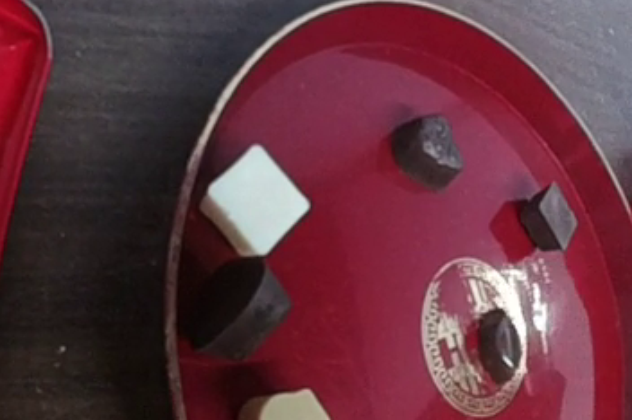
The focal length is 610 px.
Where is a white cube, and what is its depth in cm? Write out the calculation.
Location: (252, 203)
Edges: (224, 171), (283, 236)
Apparent size = √((283 − 224)² + (236 − 171)²) = 88 px
True size ≈ 2.8 cm
Distance from the camera = focal length × true size / apparent size = 610 × 2.8 / 88 = 19.4 cm
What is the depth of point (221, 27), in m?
0.228
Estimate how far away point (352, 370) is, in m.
0.212
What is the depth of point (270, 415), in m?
0.171
